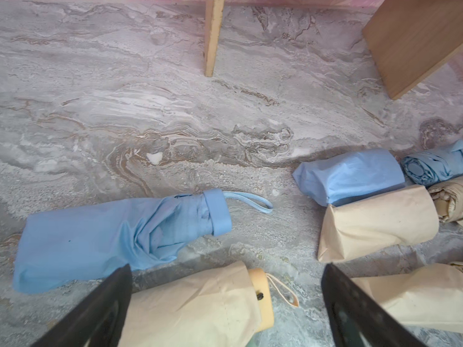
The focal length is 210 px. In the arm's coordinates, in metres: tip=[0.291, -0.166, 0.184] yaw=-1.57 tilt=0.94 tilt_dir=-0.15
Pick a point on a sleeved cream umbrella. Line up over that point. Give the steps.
Sleeved cream umbrella: at (195, 306)
Spot straight below the gripper: (196, 270)
Error right in the image: about -0.003 m
Error up in the image: about -0.027 m
Image right, in the arm's axes = (cos(yaw), sin(yaw)) = (cos(-1.57), sin(-1.57)) = (0.001, -1.000)
Image up, in the arm's axes = (-sin(yaw), cos(yaw)) = (1.000, 0.001)
Move = error right * image right + error up * image up = -0.003 * (0.001, -1.000) + (-0.027) * (1.000, 0.001) = (-0.027, 0.003) m
Goal = tip + move = (0.291, -0.166) + (-0.027, 0.003) = (0.264, -0.163) m
Distance to move = sqrt((-0.027)^2 + 0.003^2) = 0.027 m
Lined up to begin with (within 0.02 m)? 0.027 >= 0.02, so no
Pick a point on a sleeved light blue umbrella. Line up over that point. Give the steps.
Sleeved light blue umbrella: at (110, 238)
Spot straight below the gripper: (196, 270)
Error right in the image: about -0.087 m
Error up in the image: about 0.027 m
Image right, in the arm's axes = (cos(yaw), sin(yaw)) = (cos(-1.57), sin(-1.57)) = (0.001, -1.000)
Image up, in the arm's axes = (-sin(yaw), cos(yaw)) = (1.000, 0.001)
Move = error right * image right + error up * image up = -0.087 * (0.001, -1.000) + 0.027 * (1.000, 0.001) = (0.027, 0.087) m
Goal = tip + move = (0.291, -0.166) + (0.027, 0.087) = (0.318, -0.079) m
Distance to move = sqrt(0.027^2 + 0.087^2) = 0.091 m
Lined up to begin with (within 0.02 m)? 0.091 >= 0.02, so no
